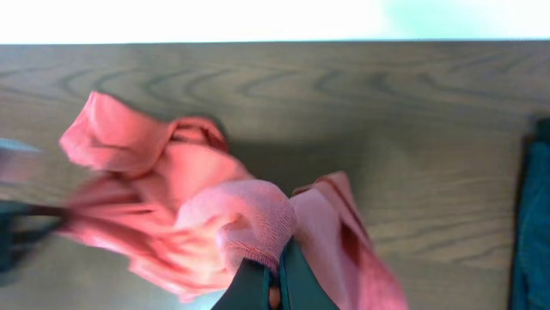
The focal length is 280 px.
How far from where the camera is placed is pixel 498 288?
0.347 meters

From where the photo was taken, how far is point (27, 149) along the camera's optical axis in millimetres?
547

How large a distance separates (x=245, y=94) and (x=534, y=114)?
0.443 metres

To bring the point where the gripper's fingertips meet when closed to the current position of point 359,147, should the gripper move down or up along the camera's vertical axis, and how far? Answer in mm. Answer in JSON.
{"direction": "up", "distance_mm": 44}

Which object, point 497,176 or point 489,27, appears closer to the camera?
point 497,176

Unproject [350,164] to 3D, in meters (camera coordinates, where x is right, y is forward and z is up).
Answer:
(0.119, 0.427, -0.017)

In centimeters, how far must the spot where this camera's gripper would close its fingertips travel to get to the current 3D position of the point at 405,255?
35.1

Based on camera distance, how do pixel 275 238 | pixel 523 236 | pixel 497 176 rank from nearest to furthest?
pixel 275 238
pixel 523 236
pixel 497 176

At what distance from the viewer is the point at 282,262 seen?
0.237ft

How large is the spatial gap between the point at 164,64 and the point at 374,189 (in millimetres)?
453

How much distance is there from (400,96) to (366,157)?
118 millimetres

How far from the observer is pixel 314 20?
46.3 centimetres

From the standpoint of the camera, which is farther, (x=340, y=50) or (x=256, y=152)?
(x=340, y=50)

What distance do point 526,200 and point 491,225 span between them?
5.1cm

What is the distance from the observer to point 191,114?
0.505 metres

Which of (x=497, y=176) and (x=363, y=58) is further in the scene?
(x=363, y=58)

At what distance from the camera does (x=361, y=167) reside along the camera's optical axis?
423 millimetres

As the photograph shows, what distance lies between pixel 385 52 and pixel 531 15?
19.8 cm

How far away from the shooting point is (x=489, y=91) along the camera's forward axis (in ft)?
1.389

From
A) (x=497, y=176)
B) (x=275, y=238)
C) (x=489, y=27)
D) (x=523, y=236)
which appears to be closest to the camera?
(x=275, y=238)

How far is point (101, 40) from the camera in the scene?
0.593 metres

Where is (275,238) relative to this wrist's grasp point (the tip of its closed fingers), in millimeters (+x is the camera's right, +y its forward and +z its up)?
(1, -15, 11)

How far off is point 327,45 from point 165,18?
29.9cm

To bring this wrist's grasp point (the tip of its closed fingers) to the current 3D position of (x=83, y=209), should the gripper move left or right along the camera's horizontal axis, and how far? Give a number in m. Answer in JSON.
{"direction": "left", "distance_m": 0.247}

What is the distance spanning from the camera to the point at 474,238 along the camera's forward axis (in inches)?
14.49

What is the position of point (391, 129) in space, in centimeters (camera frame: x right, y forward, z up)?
(18.5, 43.3, 3.7)

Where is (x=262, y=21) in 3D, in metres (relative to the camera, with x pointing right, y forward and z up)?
(-0.017, 0.482, 0.228)
